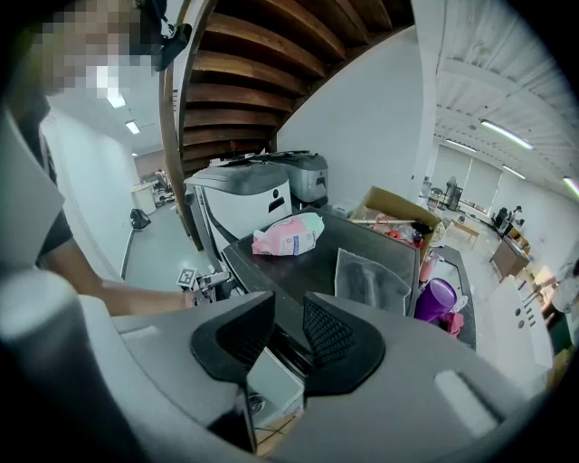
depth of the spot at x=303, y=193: 1.2 m
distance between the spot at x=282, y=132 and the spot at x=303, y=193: 1.1 m
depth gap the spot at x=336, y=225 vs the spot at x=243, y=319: 0.5 m
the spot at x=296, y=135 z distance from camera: 1.5 m
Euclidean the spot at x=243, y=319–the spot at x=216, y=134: 1.8 m
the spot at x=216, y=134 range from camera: 1.3 m
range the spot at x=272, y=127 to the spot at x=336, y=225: 1.7 m
